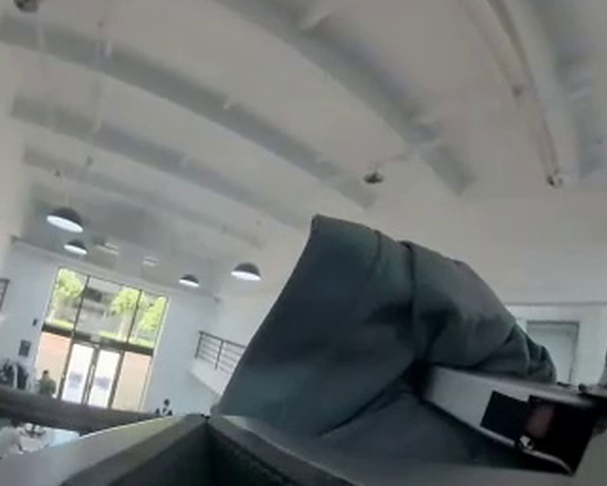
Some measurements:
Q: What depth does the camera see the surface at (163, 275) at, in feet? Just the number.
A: 20.7
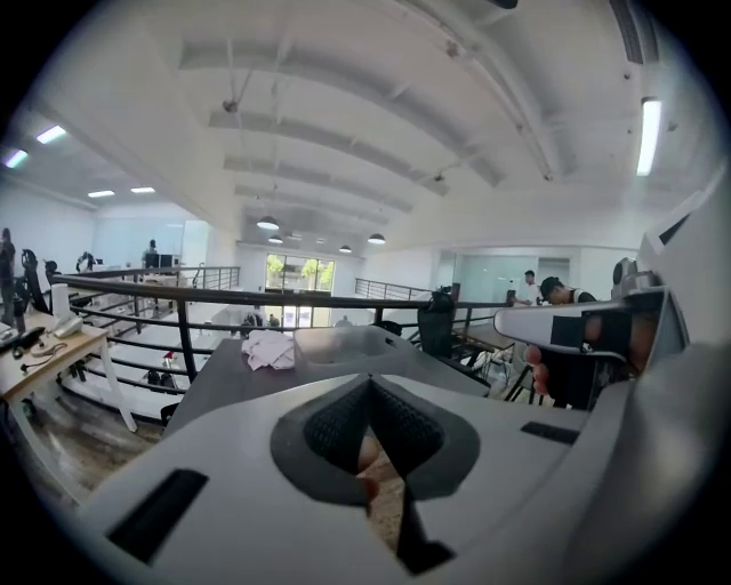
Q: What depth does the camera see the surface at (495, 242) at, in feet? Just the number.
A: 11.0
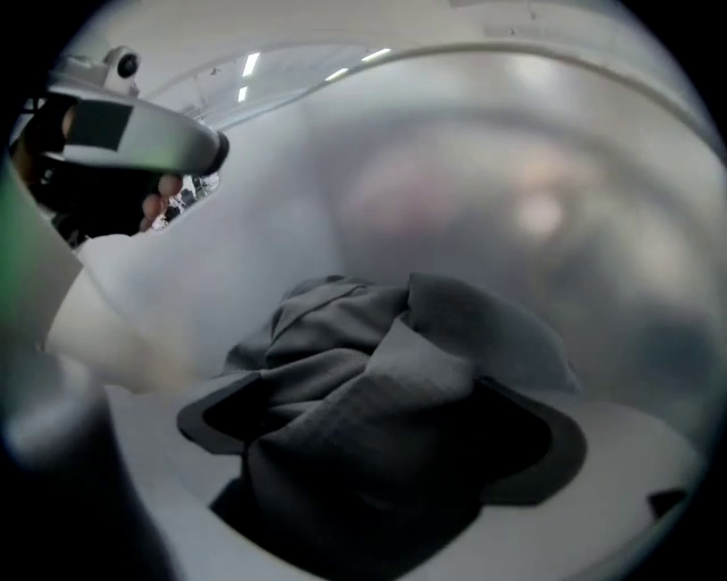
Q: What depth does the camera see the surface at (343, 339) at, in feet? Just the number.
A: 0.3
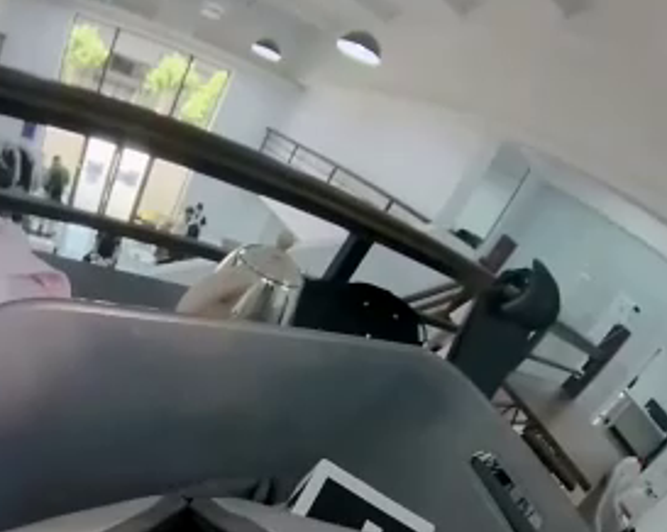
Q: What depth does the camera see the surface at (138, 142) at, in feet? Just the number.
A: 1.9
